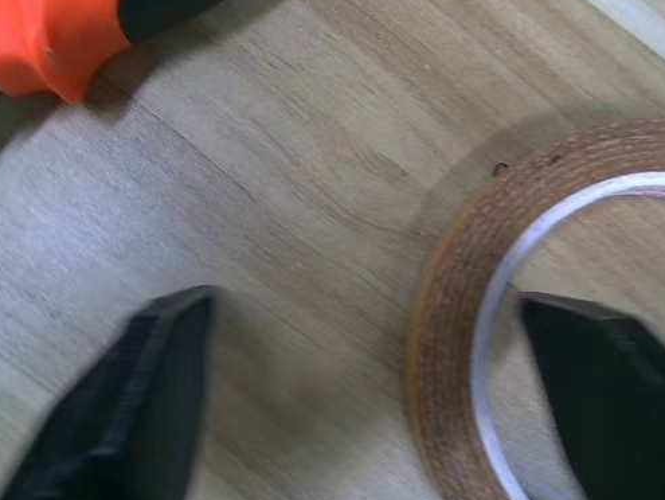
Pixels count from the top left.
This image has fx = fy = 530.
which one closer to camera, the point at (x=658, y=85) or the point at (x=441, y=397)?

The point at (x=441, y=397).

Taking depth into account, what's the distance between the point at (x=407, y=429) and the point at (x=2, y=238)?

9.5cm.

In this picture, how far from the camera is the point at (x=407, y=429)?

11.5cm.

